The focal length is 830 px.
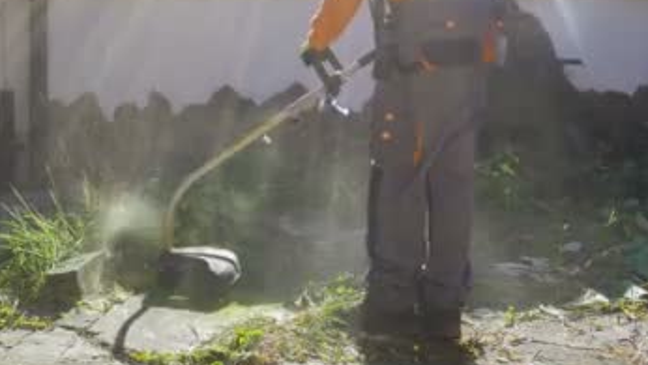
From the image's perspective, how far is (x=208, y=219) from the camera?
463 centimetres

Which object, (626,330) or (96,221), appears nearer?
(626,330)

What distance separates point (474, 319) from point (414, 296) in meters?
0.60

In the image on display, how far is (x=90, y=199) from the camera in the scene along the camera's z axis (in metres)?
4.44

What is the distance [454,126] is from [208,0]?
17.2 ft

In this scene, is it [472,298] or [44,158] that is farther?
[44,158]

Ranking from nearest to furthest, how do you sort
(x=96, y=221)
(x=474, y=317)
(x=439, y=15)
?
1. (x=439, y=15)
2. (x=474, y=317)
3. (x=96, y=221)

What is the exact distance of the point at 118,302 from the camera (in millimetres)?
3525

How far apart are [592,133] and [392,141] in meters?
4.97

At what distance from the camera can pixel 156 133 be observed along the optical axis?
7174 mm

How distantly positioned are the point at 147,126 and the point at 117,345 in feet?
14.5

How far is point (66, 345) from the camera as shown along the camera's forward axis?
9.66 ft

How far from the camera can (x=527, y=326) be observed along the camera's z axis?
343 cm

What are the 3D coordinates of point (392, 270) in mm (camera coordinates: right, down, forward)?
(237, 309, 2960)

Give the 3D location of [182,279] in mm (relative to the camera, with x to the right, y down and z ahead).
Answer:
(-623, 430, 3628)

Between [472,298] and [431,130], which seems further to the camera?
[472,298]

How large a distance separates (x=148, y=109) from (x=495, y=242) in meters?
3.62

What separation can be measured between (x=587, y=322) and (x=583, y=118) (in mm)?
4307

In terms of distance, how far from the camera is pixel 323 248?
462cm

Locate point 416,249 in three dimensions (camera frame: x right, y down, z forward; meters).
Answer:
(0.32, 0.24, 2.96)

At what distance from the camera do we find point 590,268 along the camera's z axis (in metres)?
4.40

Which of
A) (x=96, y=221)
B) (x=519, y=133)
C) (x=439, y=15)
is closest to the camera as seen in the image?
(x=439, y=15)

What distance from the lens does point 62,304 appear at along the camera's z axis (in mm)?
3431
